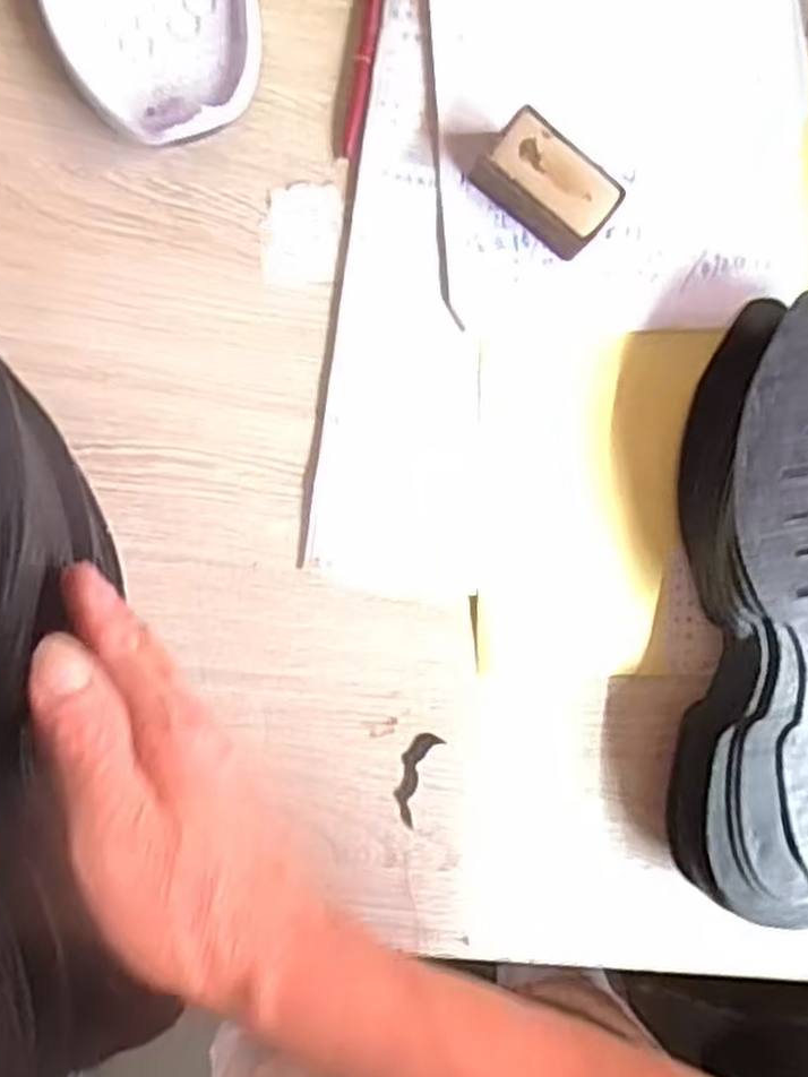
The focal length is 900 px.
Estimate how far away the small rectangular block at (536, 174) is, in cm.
45.2
